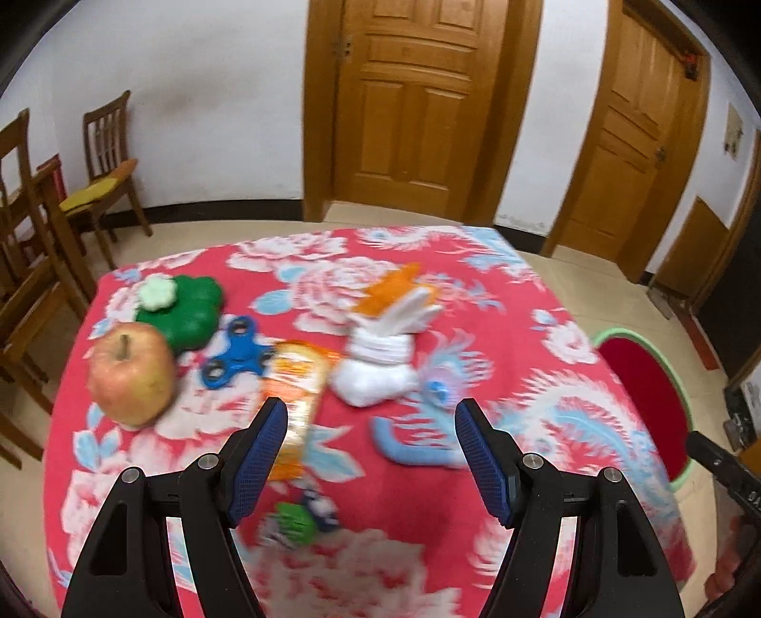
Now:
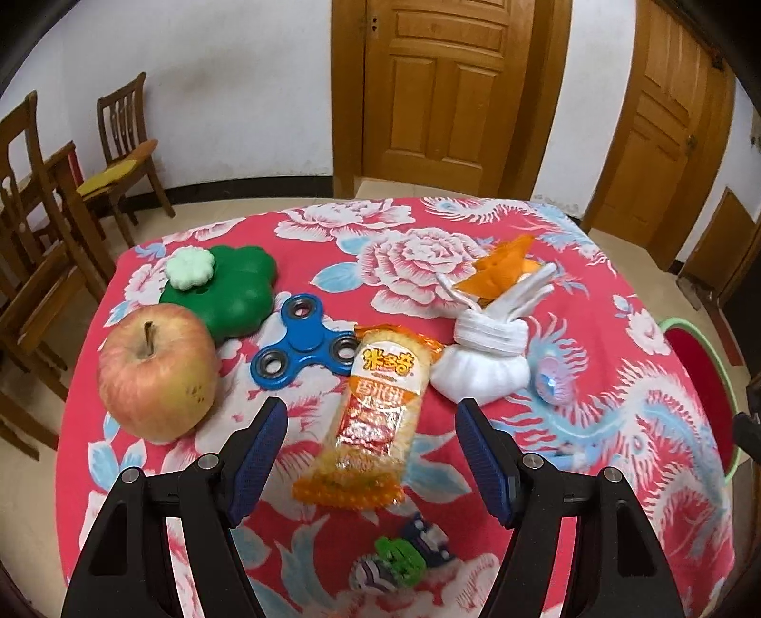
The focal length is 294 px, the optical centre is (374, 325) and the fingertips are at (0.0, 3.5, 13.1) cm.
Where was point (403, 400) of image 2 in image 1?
[302, 398]
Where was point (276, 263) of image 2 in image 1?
[223, 291]
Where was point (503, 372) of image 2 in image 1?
[384, 378]
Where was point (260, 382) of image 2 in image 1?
[205, 384]
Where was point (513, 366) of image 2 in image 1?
[395, 373]
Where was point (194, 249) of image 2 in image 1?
[161, 277]
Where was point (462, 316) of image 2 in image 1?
[351, 333]
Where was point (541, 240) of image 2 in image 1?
[464, 263]
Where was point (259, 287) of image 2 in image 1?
[208, 311]
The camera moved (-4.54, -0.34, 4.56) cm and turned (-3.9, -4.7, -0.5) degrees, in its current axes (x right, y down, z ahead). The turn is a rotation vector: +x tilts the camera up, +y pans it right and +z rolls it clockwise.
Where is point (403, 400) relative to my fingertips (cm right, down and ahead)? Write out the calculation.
Same point in image 1: (302, 398)
Lens distortion: small
Corrected for the turn = (302, 398) rotated by (3.9, 4.7, 0.5) degrees = (327, 376)
Shift in x = 327 - 403 = -76 px
Pixels from centre = 327 - 374 = -47 px
Depth = (focal length × move right - pixels from centre × move ahead) / shift = (294 × (-4.54) - (-47) × 4.56) / (-76) = (-1334.76 - (-214.32)) / (-76) = -1120.44 / (-76) = 14.7 cm
Right of the camera ≈ 1.5 cm
Down from the camera ≈ 3.9 cm
From the fingertips = (right, down, depth) - fingertips = (1.5, 3.9, 14.7) - (0.0, 3.5, 13.1) = (1.5, 0.4, 1.6) cm
Is that point where the fingertips would close? maybe
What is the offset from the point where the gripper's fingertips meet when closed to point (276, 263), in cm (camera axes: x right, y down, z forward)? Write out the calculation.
Same point in image 1: (223, 291)
Lens distortion: too large to triangulate
Depth ≈ 21.4 cm
Right of the camera ≈ -7.5 cm
Down from the camera ≈ -4.7 cm
From the fingertips = (right, down, depth) - fingertips = (-7.5, -4.7, 21.4) - (0.0, 3.5, 13.1) = (-7.5, -8.2, 8.3) cm
Is that point where the fingertips would close? no
